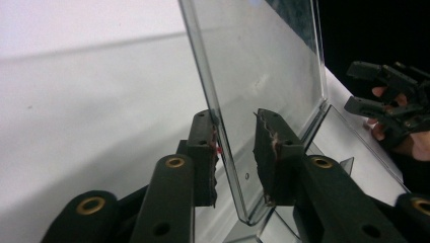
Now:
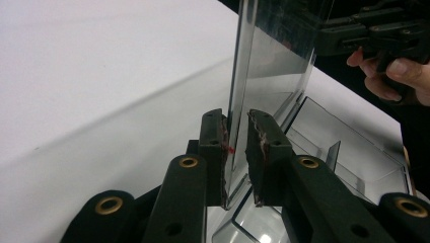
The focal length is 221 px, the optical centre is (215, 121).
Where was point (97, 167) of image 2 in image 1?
[99, 142]
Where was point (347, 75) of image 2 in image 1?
[360, 88]
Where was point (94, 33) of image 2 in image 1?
out of view
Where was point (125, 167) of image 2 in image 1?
[130, 147]
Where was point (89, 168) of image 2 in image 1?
[89, 141]
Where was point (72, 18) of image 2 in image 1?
out of view
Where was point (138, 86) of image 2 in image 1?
[154, 55]
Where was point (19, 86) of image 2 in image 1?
[15, 25]
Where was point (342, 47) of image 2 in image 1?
moved
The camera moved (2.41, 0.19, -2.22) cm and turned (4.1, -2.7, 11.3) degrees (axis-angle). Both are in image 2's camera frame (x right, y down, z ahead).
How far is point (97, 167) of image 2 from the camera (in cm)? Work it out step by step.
In image 1: (99, 142)
Lens distortion: small
Corrected for the turn = (99, 142) rotated by (-4.1, 2.7, -11.3) degrees = (118, 179)
Parallax in x = 118 − 97 = 21 px
Pixels from centre = 118 − 215 = -97 px
Depth = (focal length × move right − pixels from centre × move ahead) ÷ parallax = (221 × 2.41 − (-97) × (-2.22)) ÷ 21 = (532.61 − 215.34) ÷ 21 = 317.27 ÷ 21 = 15.1 cm
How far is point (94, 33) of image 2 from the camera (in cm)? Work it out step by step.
In image 1: out of view, so can't triangulate
Estimated depth ≈ 25.0 cm
